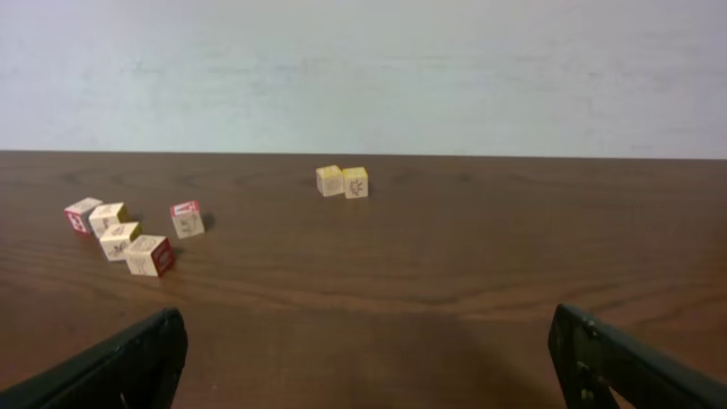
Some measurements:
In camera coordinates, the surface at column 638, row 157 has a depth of 579 millimeters.
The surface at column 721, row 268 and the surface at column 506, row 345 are 253 millimeters apart.
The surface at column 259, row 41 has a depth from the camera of 553 millimeters.
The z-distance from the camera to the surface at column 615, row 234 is 408 millimeters.
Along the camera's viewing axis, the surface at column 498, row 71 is 537 millimeters out.
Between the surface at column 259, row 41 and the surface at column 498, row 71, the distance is 358 millimeters.
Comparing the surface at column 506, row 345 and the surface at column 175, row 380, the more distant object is the surface at column 506, row 345.
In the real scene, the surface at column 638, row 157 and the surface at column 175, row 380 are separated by 700 millimeters, point to point.
